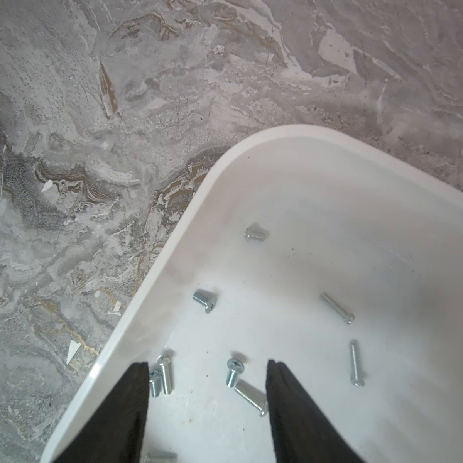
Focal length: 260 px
Input: to get to the screw @ (357, 380), which way does the gripper go and how far on each axis
Output: 0.094 m right, 0.068 m down, 0.046 m forward
